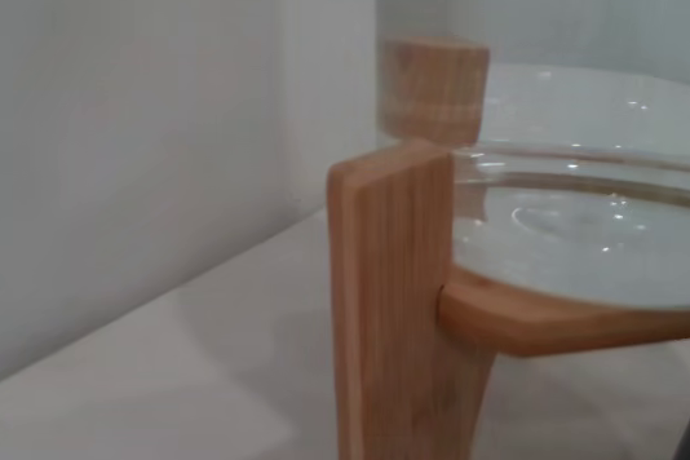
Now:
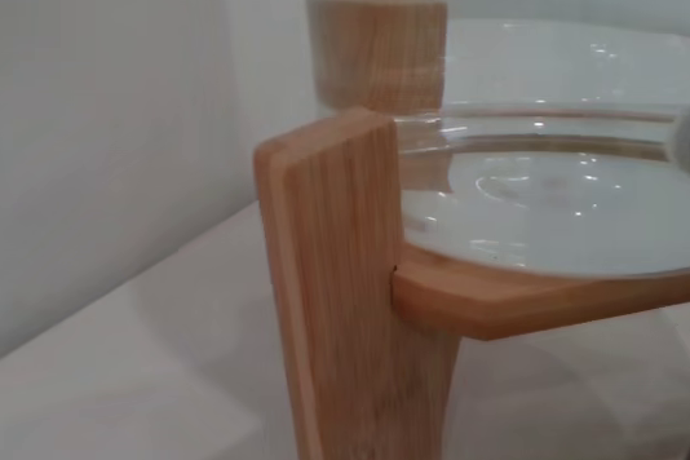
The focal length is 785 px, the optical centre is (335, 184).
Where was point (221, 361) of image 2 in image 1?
[258, 371]
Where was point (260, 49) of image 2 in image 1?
[309, 83]
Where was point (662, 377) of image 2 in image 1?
[677, 417]
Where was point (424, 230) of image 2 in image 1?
[467, 254]
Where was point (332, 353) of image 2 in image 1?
[380, 359]
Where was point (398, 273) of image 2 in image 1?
[446, 291]
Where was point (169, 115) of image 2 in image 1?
[222, 138]
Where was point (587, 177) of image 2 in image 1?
[617, 217]
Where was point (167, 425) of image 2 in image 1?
[207, 426]
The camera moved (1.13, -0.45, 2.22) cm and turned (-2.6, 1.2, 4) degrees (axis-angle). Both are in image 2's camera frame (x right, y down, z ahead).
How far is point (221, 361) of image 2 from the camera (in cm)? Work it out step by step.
Same point in image 1: (258, 371)
Lens distortion: small
Corrected for the turn = (258, 371) rotated by (2.6, -1.2, -4) degrees = (254, 340)
Parallax in x = 254 - 221 = 33 px
Pixels from centre = 254 - 335 = -81 px
Depth = (focal length × move right - pixels from centre × move ahead) / parallax = (785 × 1.13 - (-81) × 2.22) / 33 = (887.05 - (-179.82)) / 33 = 1066.87 / 33 = 32.3 cm
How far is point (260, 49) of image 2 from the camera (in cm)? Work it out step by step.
Same point in image 1: (309, 83)
Lens distortion: small
Corrected for the turn = (309, 83) rotated by (2.6, -1.2, -4) degrees = (284, 49)
Parallax in x = 284 - 260 = 24 px
Pixels from centre = 284 - 335 = -51 px
Depth = (focal length × move right - pixels from centre × move ahead) / parallax = (785 × 1.13 - (-51) × 2.22) / 24 = (887.05 - (-113.22)) / 24 = 1000.27 / 24 = 41.7 cm
